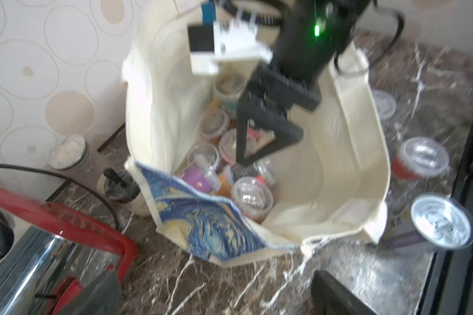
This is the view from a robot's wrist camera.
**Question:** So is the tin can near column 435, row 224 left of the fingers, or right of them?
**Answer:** Right for the tin can near column 435, row 224.

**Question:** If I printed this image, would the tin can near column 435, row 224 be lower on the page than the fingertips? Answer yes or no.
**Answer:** No.

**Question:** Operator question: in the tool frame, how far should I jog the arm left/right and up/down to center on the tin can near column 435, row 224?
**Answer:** It's 0.317 m right and 0.111 m down in the gripper's frame.

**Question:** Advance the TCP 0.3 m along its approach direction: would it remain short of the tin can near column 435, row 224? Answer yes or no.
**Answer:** no

